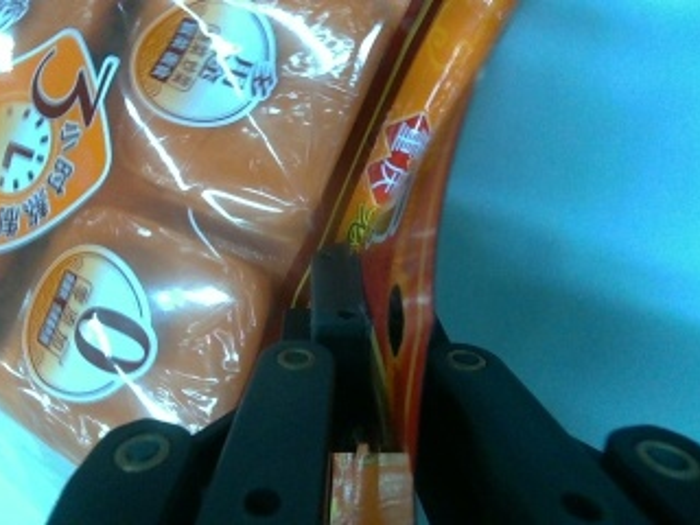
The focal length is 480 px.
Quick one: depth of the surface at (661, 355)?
Roughly 10.7 centimeters from the viewpoint.
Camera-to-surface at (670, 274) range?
I'd estimate 10.9 centimeters.
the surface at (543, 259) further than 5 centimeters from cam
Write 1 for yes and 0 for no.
1
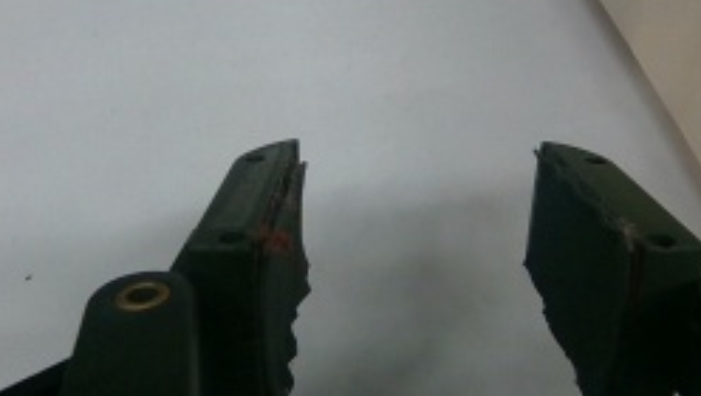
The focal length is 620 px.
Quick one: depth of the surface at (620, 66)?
Roughly 16.7 centimeters from the viewpoint.
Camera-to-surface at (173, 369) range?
I'd estimate 6.0 centimeters.
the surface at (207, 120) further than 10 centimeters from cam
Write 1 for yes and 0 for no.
1
